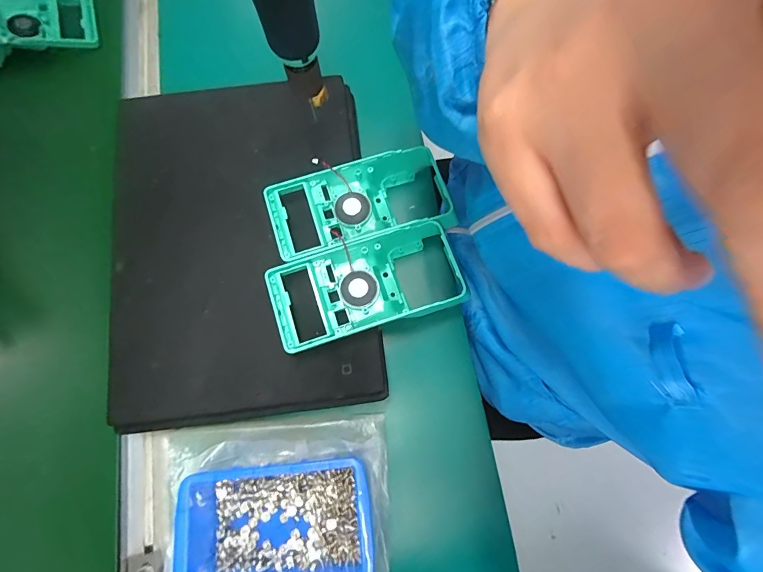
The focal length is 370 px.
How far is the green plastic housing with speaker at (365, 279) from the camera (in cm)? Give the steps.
Endpoints: (272, 311), (454, 257)
Actual span ≈ 17.6 cm
Span in the image = √((454 − 272)² + (311 − 257)²) = 190 px
Depth = focal length × actual span / span in the image = 370 × 17.6 / 190 = 34.3 cm
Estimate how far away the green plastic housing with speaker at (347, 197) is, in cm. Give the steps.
Endpoints: (270, 221), (444, 183)
Actual span ≈ 17.6 cm
Span in the image = √((444 − 270)² + (221 − 183)²) = 178 px
Depth = focal length × actual span / span in the image = 370 × 17.6 / 178 = 36.6 cm
